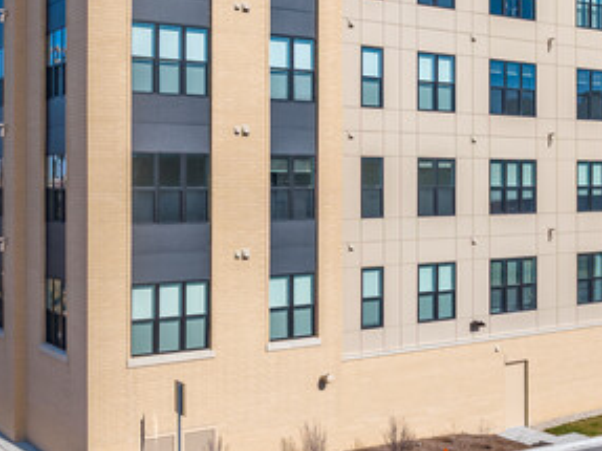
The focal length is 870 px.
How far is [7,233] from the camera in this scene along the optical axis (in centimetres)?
2571

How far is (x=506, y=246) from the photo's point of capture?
2710 cm

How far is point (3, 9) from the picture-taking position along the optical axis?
2646 cm

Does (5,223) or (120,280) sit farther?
(5,223)

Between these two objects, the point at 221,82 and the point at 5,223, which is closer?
the point at 221,82

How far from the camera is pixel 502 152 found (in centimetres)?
2679

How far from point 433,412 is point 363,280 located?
452 cm

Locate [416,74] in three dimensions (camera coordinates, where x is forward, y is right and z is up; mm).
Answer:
(25072, 3385, 4438)

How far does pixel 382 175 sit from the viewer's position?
24789mm

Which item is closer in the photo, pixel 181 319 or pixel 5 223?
pixel 181 319

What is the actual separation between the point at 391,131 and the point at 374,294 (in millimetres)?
4697

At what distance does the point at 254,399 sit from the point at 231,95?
759cm

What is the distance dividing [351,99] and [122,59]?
6.52 metres

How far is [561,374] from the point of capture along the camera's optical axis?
28241mm

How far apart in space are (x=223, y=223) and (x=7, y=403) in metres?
8.70

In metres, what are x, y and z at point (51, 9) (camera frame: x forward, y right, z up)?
(22.79, -6.34, 5.56)

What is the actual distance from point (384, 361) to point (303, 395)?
2821mm

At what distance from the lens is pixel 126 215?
69.1 ft

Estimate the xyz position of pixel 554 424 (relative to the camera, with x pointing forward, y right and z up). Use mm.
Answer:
(27571, 8105, -6358)

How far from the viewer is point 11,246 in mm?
25197

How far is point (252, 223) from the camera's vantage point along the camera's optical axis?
2230cm
